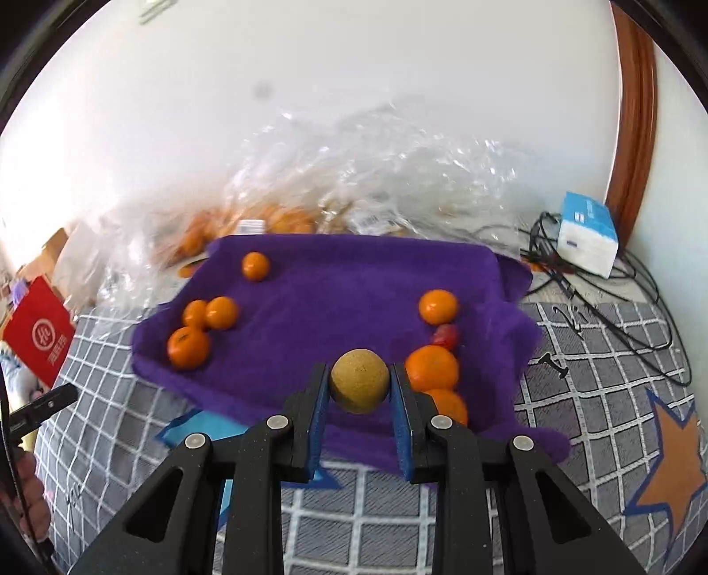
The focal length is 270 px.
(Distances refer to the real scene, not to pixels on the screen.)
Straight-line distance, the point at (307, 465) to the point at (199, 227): 443 millimetres.
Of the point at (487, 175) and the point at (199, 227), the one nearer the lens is the point at (487, 175).
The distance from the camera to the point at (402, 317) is 247 millimetres.
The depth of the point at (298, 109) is 326 millimetres.
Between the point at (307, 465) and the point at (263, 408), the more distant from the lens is the point at (263, 408).
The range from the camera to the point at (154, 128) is 329 millimetres.
